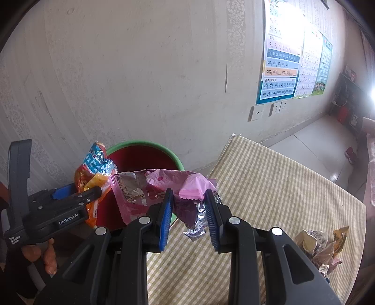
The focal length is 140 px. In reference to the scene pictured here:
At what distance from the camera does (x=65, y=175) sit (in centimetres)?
42.6

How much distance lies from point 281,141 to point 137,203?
1178 mm

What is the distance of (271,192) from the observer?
26.1 cm

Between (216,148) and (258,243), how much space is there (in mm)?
663

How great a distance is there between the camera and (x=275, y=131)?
0.880 m

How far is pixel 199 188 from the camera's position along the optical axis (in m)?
0.110

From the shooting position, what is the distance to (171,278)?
0.173 meters

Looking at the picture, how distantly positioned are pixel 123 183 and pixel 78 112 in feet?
1.069

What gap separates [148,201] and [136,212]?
2.5 centimetres

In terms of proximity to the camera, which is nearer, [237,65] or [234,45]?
[234,45]

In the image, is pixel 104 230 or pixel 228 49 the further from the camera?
pixel 228 49

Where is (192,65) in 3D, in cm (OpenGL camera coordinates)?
(1.6, 28.3, -37.4)

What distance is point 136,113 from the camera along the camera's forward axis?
41.3 centimetres

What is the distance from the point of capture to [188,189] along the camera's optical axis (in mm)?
107

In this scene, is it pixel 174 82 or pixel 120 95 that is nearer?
pixel 120 95

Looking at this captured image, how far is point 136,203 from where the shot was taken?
0.166 m

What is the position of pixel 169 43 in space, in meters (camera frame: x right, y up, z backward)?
(-0.052, 0.313, -0.299)
